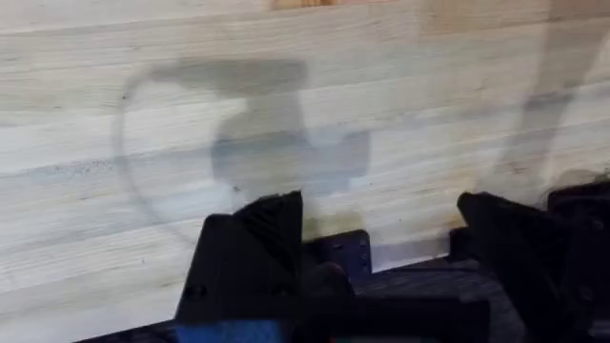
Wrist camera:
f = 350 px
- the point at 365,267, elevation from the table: 0.6 inches.
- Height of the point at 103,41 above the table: 0.0 inches.
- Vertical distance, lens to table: 16.8 inches.
